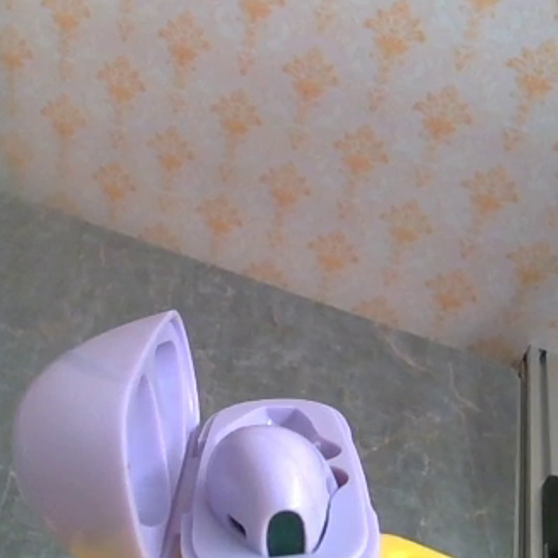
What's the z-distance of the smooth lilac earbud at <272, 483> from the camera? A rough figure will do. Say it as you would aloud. six centimetres
